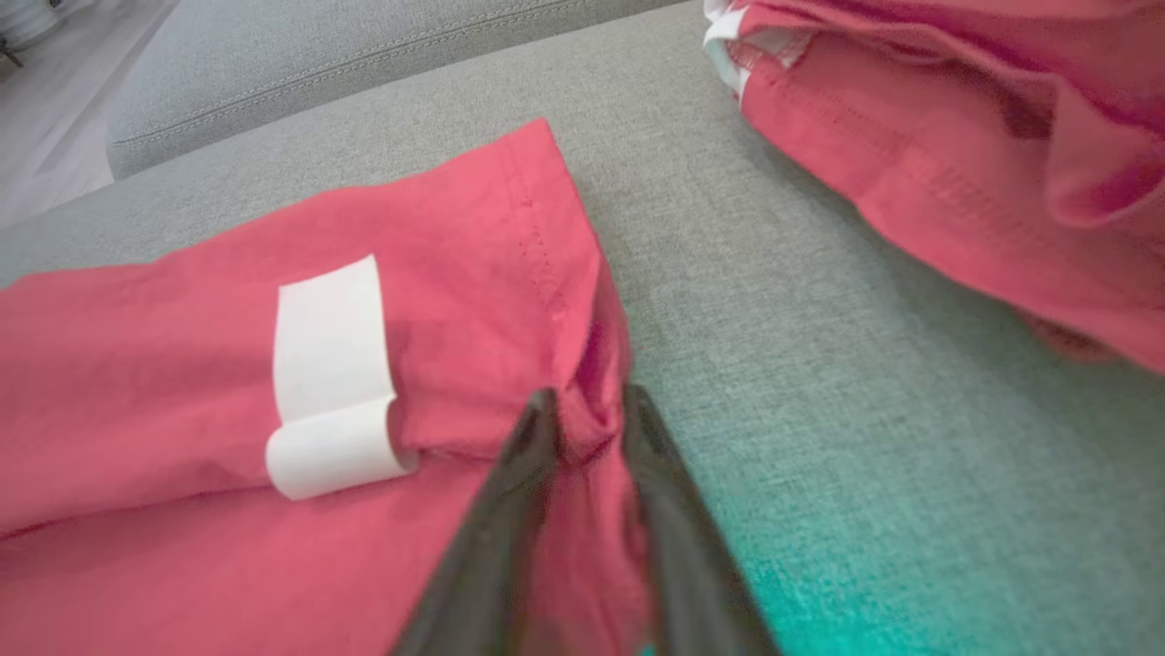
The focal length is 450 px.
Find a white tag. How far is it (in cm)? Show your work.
Pixel: (332, 364)
Opposite edges: (307, 280), (343, 488)
Span in the image = √((343 - 307)² + (488 - 280)²) = 211 px
True span ≈ 4.9 cm
Distance = focal length · true span / span in the image = 450 · 4.9 / 211 = 10.5 cm
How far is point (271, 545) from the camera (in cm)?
9.5
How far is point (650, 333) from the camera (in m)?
0.110
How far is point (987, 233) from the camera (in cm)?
8.1
